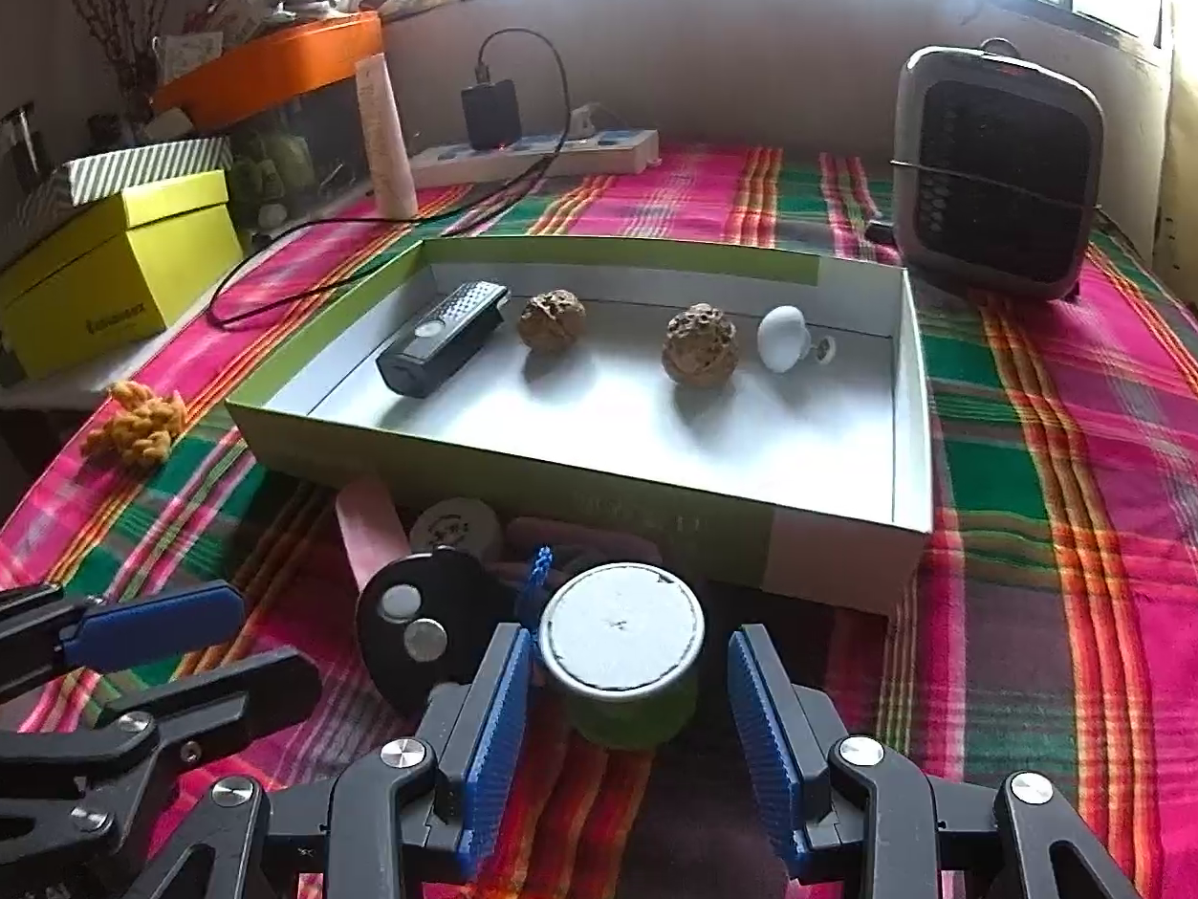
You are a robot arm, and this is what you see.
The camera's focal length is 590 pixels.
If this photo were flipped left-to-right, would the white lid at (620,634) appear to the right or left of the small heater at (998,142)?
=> right
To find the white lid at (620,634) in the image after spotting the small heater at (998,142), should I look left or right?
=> left
